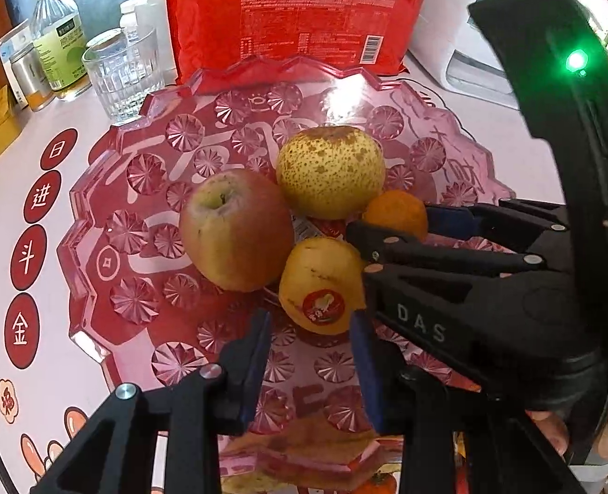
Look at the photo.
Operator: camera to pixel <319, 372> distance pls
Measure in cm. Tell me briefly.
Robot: The estimated depth of pixel <319, 372> from the camera is 14.2cm.
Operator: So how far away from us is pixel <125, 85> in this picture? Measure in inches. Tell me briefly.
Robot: The distance from the camera to pixel <125, 85> is 8.6in.
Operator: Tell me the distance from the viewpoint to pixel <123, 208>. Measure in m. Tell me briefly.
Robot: The depth of pixel <123, 208> is 0.146m.
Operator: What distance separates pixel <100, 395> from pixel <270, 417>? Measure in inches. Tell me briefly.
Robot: The actual distance between pixel <100, 395> and pixel <270, 417> is close to 5.1in.
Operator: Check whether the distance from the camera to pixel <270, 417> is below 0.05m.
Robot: no
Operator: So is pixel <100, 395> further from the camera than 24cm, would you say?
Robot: no
